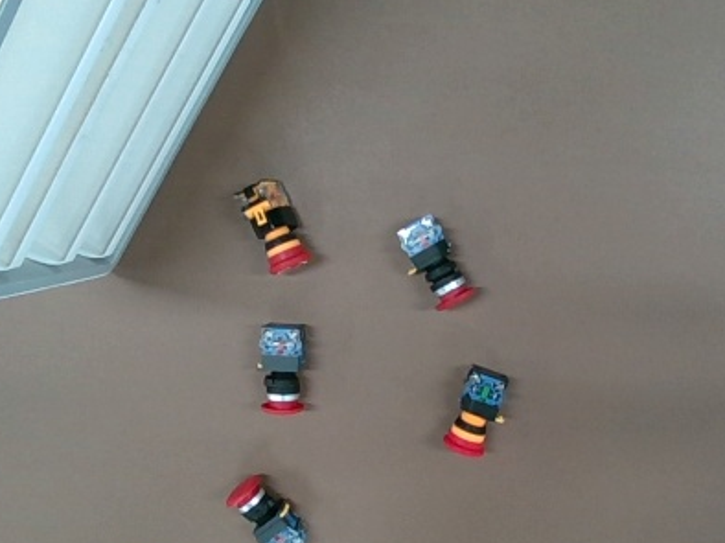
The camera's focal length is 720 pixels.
Prompt: Please give distance of the surface at (391, 254) from the surface at (225, 249). Report lengths in m.
Response: It comes to 0.146 meters.

Prompt: The surface at (670, 508) is how far from the camera (m)?
Response: I'd estimate 0.618 meters.

Prompt: How much farther into the scene does the surface at (225, 249) lie than the surface at (70, 59) (m)?
Response: 0.214 meters more distance.

Prompt: Along the viewing direction, how far away is the surface at (391, 254) (m)?
Response: Approximately 0.625 meters.

Prompt: Check whether the distance from the camera to the surface at (253, 227) is below 0.44 meters. Answer yes or no.
Response: no

Prompt: Give me the depth of the surface at (547, 271). Report lengths in m.
Response: It's roughly 0.611 meters from the lens.

Prompt: Where along the depth axis is the surface at (21, 328), counting from the camera (m)?
Response: Close to 0.671 meters.

